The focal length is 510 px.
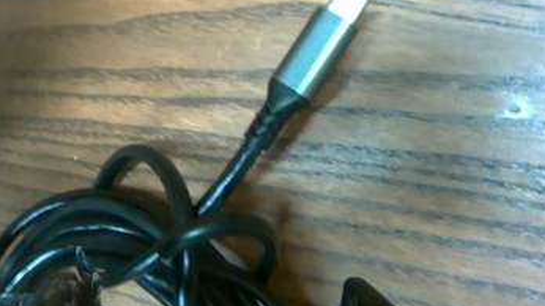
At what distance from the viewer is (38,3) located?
173 millimetres

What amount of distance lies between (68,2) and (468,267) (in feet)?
0.489

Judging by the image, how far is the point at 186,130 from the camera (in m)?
0.158

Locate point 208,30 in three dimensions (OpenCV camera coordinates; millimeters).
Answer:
(-20, -38, 155)

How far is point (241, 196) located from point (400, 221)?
0.045 metres

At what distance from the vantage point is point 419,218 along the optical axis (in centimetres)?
14.0

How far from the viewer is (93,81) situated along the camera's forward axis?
0.167 metres

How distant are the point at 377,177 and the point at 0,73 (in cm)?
13.8

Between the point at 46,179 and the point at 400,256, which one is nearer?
the point at 400,256

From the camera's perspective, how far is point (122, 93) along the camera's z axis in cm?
16.4

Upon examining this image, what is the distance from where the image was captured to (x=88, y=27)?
0.167 metres

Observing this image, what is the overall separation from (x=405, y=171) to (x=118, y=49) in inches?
3.83

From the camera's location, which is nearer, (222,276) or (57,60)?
(222,276)

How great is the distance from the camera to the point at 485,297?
0.136 m

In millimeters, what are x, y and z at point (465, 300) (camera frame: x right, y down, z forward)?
(48, 37, 137)

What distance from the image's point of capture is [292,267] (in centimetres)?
14.9

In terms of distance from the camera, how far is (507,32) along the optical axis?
0.133m

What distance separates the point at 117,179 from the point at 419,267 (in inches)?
3.73

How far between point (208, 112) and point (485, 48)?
7.8 centimetres

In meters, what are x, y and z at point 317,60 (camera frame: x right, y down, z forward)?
(0.012, -0.025, 0.141)
